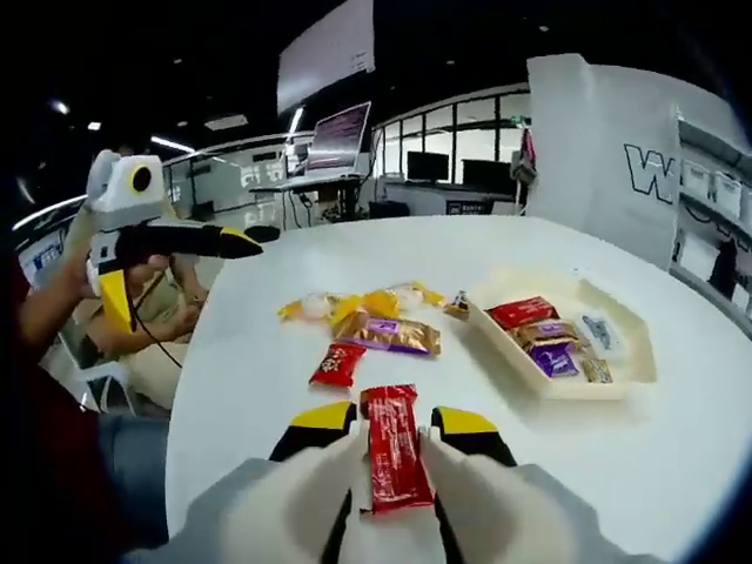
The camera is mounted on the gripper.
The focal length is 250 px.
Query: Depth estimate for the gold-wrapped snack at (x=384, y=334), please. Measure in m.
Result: Approximately 0.201 meters.
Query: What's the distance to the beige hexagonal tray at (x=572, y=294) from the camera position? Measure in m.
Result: Around 0.263 meters.
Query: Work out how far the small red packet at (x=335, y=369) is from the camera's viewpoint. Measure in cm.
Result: Its depth is about 16.5 centimeters.
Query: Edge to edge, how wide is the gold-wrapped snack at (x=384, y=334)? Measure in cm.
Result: The gold-wrapped snack at (x=384, y=334): about 2.6 centimeters.
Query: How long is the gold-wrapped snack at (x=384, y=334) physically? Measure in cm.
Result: 9.0 centimeters or so.
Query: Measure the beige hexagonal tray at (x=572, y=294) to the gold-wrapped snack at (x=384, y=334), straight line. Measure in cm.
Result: My estimate is 25.4 centimeters.
